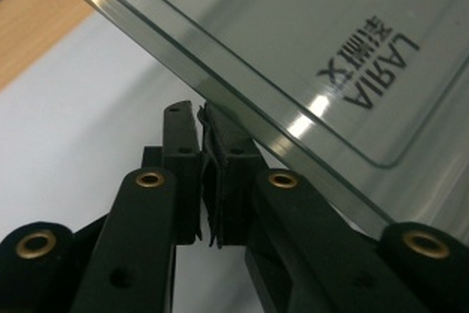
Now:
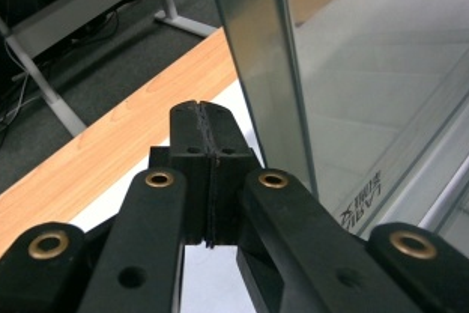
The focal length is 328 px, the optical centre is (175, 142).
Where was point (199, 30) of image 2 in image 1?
out of view
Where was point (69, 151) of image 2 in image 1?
out of view
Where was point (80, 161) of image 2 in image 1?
out of view
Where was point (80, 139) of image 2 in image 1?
out of view
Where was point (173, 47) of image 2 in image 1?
out of view
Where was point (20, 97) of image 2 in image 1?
out of view
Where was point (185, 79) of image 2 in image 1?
out of view
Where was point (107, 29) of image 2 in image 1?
out of view
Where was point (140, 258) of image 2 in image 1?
on the gripper
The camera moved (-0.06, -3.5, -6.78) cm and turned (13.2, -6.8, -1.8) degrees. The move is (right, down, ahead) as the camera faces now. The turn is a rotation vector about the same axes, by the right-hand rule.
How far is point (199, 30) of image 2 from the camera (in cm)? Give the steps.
In image 1: out of view, so can't triangulate
Depth ≈ 158.0 cm
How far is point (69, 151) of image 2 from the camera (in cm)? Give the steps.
In image 1: out of view, so can't triangulate
Depth ≈ 30.8 cm
